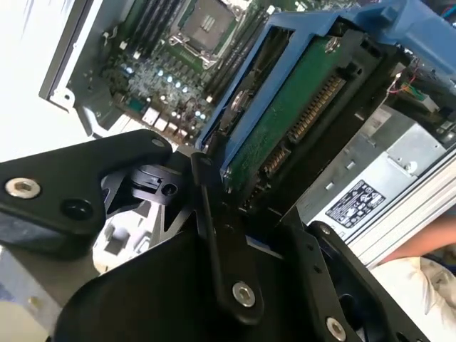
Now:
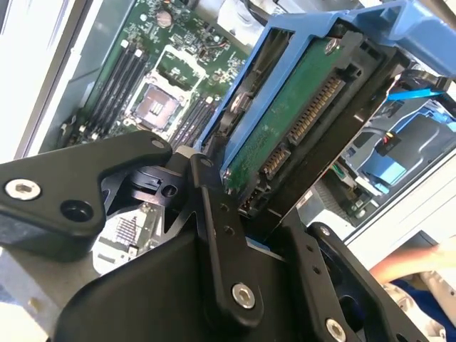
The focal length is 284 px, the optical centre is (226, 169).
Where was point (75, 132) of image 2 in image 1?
[113, 55]
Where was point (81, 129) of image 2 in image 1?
[122, 46]
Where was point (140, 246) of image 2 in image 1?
hidden
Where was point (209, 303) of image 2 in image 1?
on the gripper
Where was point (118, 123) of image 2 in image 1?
[163, 42]
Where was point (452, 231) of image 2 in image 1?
out of view
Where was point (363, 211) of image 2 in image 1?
[450, 134]
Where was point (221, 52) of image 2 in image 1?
out of view
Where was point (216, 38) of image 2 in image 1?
out of view
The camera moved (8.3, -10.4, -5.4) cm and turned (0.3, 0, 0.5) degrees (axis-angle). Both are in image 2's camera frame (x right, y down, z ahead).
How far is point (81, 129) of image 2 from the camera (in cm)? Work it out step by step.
Same point in image 1: (122, 46)
Lens distortion: small
With the camera's turn undone = (122, 46) rotated by (-0.3, 0, -0.5) degrees = (121, 49)
Disparity in y = 49 − 129 = -80 px
Pixels from centre = 49 − 169 = -120 px
Depth = (focal length × move down − pixels from centre × move ahead) / disparity = (284 × (-10.4) − (-120) × (-5.4)) / (-80) = (-2953.6 − 648) / (-80) = -3601.6 / (-80) = 45.0 cm
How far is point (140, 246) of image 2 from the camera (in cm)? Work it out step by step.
Same point in image 1: hidden, so can't triangulate
Estimated depth ≈ 42.3 cm
